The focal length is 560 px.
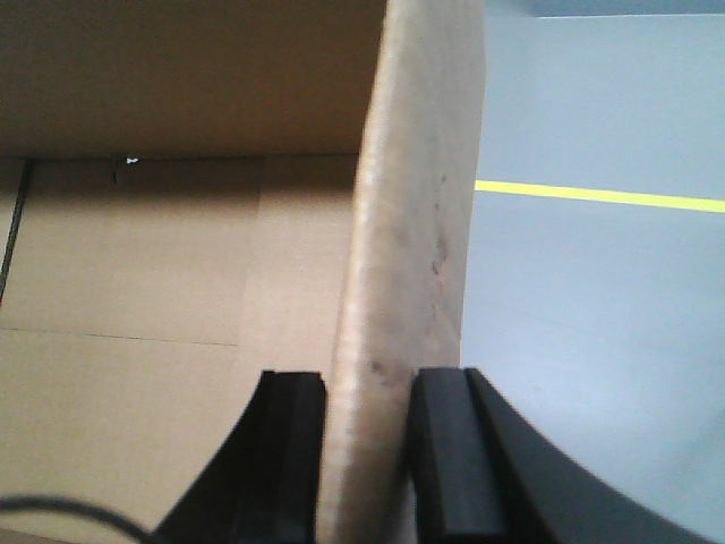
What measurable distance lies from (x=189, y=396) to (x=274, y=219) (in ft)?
0.398

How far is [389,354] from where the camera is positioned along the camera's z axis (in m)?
0.097

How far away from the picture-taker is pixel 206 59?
26.6 centimetres

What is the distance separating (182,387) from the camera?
34.7 cm

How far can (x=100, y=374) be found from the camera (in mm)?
363

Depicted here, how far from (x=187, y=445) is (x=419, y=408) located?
0.279 meters

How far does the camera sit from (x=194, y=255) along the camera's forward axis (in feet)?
1.212

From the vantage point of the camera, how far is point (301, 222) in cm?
35.3

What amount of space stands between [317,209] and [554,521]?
299 mm

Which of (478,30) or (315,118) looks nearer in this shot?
(478,30)

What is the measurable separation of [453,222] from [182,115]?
20.8cm

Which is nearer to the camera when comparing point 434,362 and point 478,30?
point 434,362

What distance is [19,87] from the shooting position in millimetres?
311

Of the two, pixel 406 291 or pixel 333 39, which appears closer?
pixel 406 291

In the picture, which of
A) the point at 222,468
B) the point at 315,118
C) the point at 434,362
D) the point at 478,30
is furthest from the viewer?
the point at 315,118

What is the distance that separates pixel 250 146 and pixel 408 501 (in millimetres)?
286

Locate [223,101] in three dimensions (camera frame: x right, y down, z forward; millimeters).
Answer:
(-73, -82, 300)

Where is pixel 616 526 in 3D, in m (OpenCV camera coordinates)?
(0.029, 0.030, 0.063)

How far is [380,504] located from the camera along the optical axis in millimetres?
93

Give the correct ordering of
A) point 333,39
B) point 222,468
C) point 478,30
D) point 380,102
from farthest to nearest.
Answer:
point 333,39 > point 478,30 > point 380,102 > point 222,468

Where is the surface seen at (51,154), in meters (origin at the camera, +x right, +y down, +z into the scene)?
(-0.224, -0.072, 0.408)

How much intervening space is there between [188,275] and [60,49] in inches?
5.96

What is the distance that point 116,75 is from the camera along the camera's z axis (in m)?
0.291
